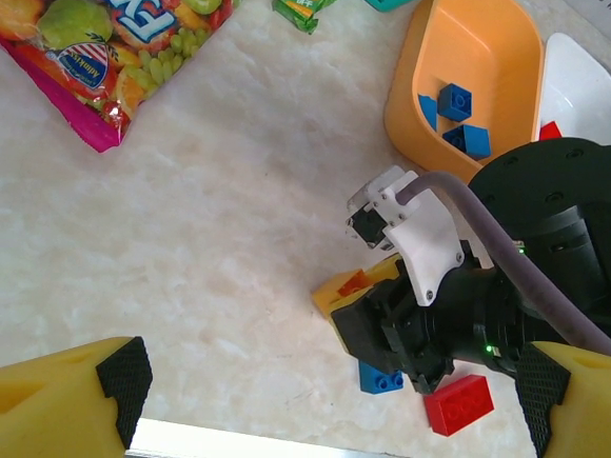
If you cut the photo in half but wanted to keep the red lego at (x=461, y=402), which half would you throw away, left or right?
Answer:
Left.
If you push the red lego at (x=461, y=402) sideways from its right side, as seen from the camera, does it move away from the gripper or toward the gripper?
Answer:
Toward the gripper.
